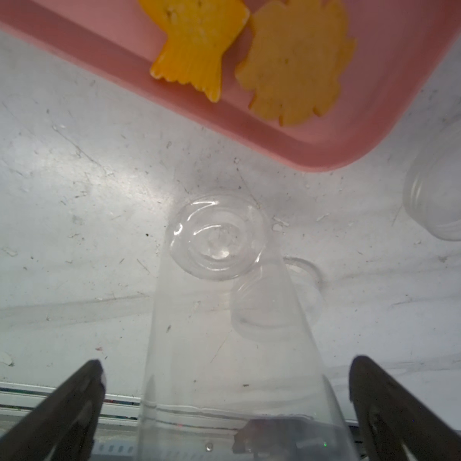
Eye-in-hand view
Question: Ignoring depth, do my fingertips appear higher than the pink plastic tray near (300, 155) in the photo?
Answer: no

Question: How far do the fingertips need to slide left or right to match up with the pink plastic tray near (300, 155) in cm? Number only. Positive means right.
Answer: 3.4

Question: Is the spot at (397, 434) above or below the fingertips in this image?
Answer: below

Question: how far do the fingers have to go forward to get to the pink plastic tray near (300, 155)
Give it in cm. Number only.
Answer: 6.2

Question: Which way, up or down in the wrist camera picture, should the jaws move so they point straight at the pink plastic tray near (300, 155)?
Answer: up

